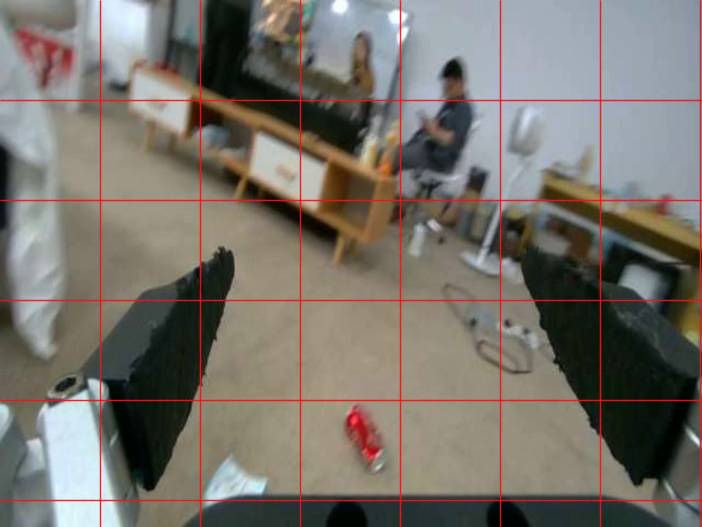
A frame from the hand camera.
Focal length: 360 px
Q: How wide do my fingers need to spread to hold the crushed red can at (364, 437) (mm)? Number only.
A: 62
